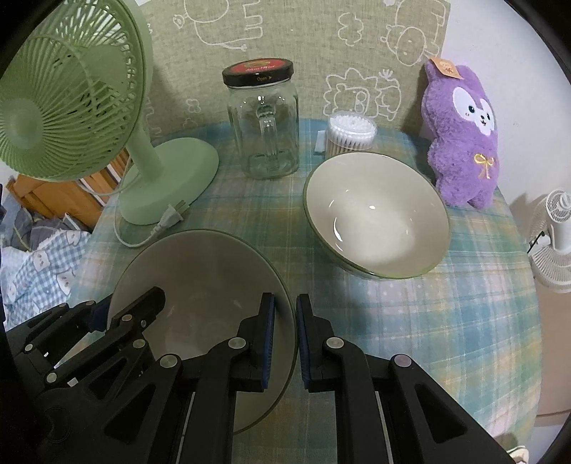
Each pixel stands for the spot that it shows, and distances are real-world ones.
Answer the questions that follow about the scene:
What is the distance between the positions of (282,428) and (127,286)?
0.166 m

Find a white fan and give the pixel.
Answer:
(557, 236)

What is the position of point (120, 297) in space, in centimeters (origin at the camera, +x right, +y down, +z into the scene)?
(-11.3, 3.6, 11.8)

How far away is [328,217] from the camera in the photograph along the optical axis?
184 millimetres

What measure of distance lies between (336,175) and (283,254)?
3.60 inches

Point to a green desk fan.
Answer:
[71, 107]

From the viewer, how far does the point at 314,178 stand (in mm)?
173

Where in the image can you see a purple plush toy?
[460,136]

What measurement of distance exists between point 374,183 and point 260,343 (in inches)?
6.98

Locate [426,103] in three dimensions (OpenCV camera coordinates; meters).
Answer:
(0.189, -0.189, 0.202)

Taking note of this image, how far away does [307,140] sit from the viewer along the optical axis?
30.0cm

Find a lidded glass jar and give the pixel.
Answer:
[264, 118]

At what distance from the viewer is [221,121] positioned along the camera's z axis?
33.1 cm

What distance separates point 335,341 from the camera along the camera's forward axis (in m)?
0.077

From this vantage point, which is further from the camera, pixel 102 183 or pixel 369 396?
pixel 102 183

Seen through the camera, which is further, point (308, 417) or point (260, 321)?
point (308, 417)

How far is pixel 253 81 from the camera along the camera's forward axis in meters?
0.155

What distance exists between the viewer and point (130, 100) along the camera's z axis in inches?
4.32

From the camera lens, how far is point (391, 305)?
0.602 feet

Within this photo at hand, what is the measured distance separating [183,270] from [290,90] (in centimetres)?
19.0

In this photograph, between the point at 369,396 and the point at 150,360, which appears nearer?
the point at 369,396
